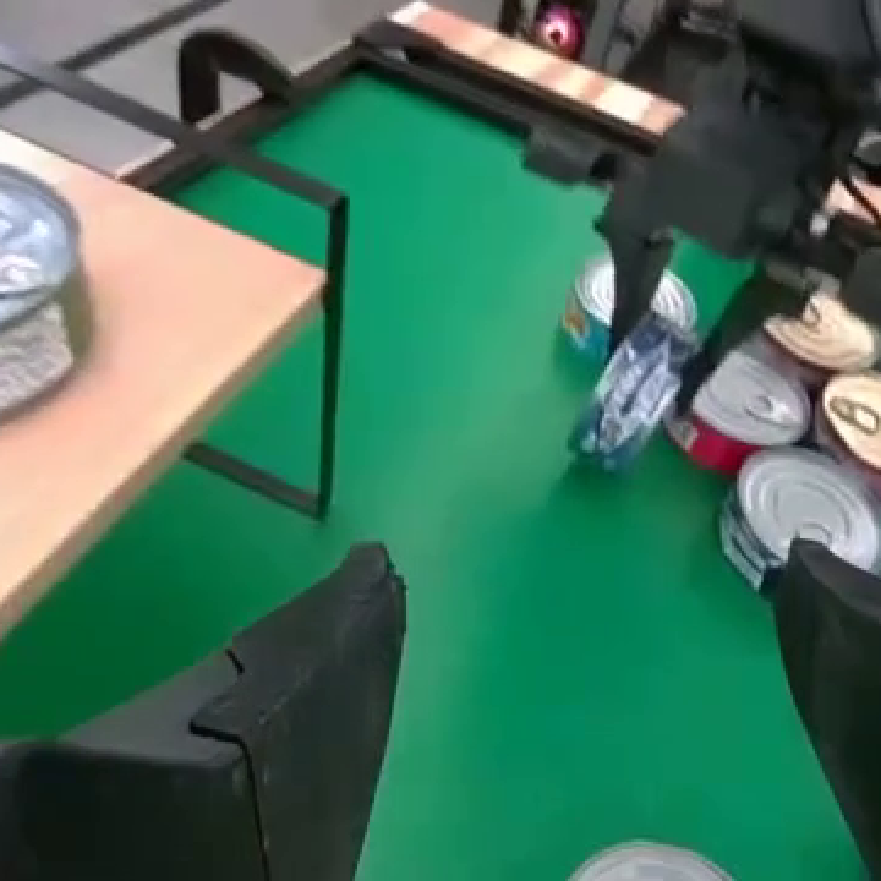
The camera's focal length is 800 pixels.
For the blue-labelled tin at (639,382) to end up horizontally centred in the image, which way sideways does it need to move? left
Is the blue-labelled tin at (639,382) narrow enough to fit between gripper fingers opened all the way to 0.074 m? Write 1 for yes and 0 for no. 1
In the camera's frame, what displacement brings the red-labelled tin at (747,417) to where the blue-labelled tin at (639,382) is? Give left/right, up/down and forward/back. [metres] 0.075 to the left; 0.014 up; 0.075 back
